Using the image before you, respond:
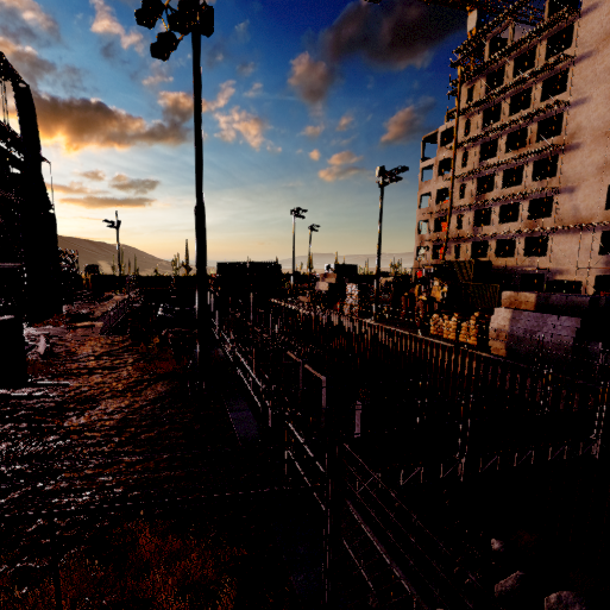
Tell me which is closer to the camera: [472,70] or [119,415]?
[119,415]

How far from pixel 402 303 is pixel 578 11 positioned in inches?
1343

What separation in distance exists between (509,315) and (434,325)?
5817mm

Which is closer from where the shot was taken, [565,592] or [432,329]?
[565,592]

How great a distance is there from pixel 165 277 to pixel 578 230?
60.9 metres

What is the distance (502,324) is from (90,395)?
17.4 m

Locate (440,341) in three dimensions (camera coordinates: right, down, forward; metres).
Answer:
(7.54, 2.17, 21.74)

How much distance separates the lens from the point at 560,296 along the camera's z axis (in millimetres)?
16410

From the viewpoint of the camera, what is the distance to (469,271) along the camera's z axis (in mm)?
45142

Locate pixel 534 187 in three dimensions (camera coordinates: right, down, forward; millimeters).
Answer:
(24670, -12495, 43696)

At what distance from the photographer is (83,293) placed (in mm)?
40598

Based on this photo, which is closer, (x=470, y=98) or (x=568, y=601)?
(x=568, y=601)

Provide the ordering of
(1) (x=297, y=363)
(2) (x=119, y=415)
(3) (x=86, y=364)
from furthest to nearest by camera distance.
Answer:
1. (1) (x=297, y=363)
2. (3) (x=86, y=364)
3. (2) (x=119, y=415)

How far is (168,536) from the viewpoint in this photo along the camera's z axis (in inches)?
200

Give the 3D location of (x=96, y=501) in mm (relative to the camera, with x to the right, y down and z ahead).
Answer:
(-3510, 3318, 6003)

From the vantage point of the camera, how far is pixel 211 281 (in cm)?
5186

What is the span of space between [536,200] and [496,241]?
5.86m

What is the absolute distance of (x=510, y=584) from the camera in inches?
495

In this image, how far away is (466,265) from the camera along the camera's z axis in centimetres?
4556

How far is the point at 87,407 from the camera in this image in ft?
34.9

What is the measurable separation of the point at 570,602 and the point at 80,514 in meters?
14.9

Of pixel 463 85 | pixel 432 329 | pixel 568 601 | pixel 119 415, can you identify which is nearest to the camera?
pixel 119 415

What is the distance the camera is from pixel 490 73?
4979 centimetres
